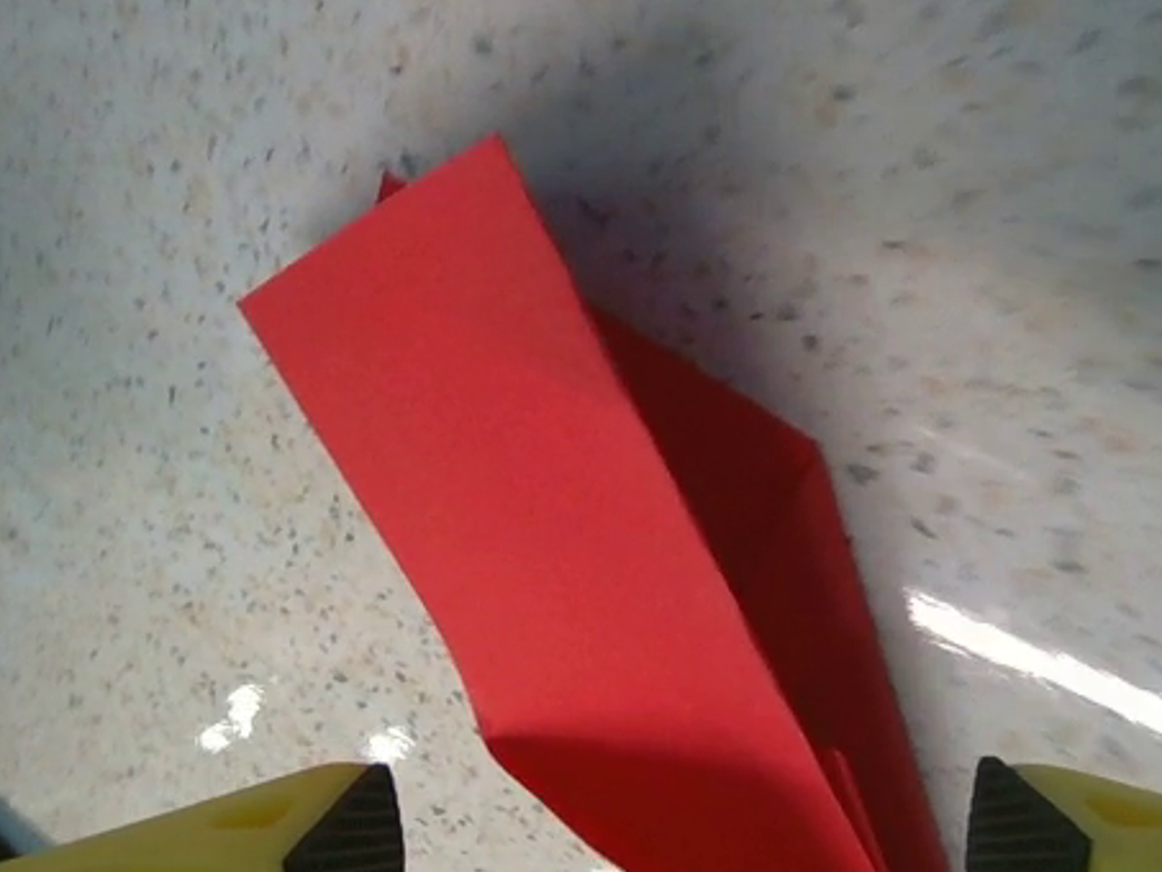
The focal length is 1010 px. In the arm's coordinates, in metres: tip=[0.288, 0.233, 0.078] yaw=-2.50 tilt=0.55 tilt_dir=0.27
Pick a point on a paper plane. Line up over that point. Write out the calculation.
Paper plane: at (593, 586)
Spot straight below the gripper: (913, 558)
Offset right in the image ≈ -0.044 m
Offset up in the image ≈ -0.006 m
Image right, in the arm's axes = (cos(yaw), sin(yaw)) = (cos(-2.50), sin(-2.50)) = (-0.801, -0.598)
Image up, in the arm's axes = (-sin(yaw), cos(yaw)) = (0.598, -0.801)
Move = offset right × image right + offset up × image up = -0.044 × (-0.801, -0.598) + (-0.006) × (0.598, -0.801) = (0.032, 0.031) m
Target = tip + move = (0.288, 0.233) + (0.032, 0.031) = (0.320, 0.264) m
Distance to move = √(0.032² + 0.031²) = 0.045 m
Lined up before moving (within 0.02 m)? 0.045 ≥ 0.02, so no
